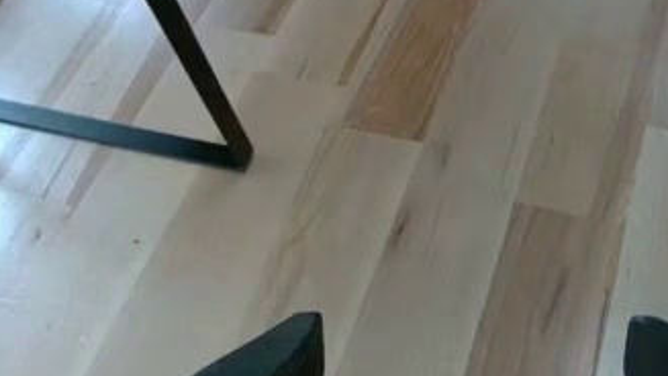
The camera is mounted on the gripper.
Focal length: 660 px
Input: How far from pixel 560,33 is pixel 150,264, in cm?
Output: 20.1cm
Input: Along the viewing direction, how far away is pixel 48,105, in cm?
Output: 33.0cm
Input: How far does pixel 195,119 lie from the point of view of this shot, in cm?
Output: 30.7cm
Input: From where this photo was taken, how far away is pixel 131,260, in cm?
Output: 27.2cm
Input: How long would a straight line from pixel 27,135 to pixel 48,105 be, in cm?
Output: 1.8cm
Input: Estimate the true distance between pixel 593,205 and pixel 195,119. In cm, please.
Output: 17.5cm
Input: What's the range from the camera to pixel 560,33, in cm?
Output: 29.2cm
